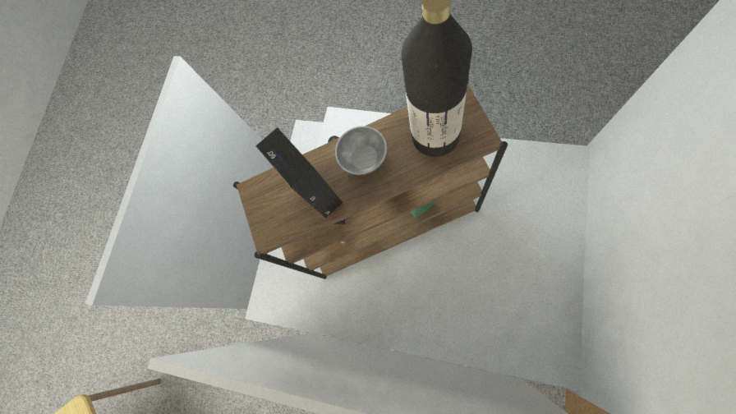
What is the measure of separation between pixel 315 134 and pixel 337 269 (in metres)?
0.46

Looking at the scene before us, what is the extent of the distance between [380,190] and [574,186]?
67.3 centimetres

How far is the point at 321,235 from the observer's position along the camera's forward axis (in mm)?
822

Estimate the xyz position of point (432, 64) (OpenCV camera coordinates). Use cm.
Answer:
(7.6, -16.9, 44.2)

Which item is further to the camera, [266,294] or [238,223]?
[238,223]

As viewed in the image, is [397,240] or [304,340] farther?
[304,340]

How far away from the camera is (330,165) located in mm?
707

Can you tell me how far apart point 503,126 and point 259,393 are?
1794mm

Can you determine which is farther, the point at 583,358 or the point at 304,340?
the point at 304,340

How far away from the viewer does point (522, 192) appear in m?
1.07

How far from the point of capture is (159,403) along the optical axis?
1.92 meters

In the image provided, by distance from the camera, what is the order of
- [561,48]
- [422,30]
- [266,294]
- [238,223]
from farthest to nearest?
[561,48] > [238,223] > [266,294] > [422,30]

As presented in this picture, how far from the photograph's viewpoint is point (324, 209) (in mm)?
649

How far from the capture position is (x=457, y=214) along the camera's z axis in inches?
42.06

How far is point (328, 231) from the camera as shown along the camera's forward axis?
82.2cm

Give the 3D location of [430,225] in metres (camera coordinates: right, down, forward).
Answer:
(0.181, 0.053, 1.073)

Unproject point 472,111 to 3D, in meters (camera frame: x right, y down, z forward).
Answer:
(0.193, -0.177, 0.688)

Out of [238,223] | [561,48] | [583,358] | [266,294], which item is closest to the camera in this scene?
[583,358]

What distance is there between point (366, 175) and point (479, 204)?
44.1cm

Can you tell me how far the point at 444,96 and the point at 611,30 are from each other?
2.17 metres

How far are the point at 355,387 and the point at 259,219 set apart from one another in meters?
0.45

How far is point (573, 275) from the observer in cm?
98.9

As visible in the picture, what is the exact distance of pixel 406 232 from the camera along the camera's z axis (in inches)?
42.52
